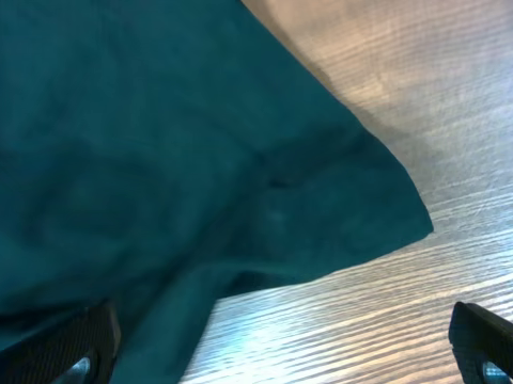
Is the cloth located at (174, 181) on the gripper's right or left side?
left
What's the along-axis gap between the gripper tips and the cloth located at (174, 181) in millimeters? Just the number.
125
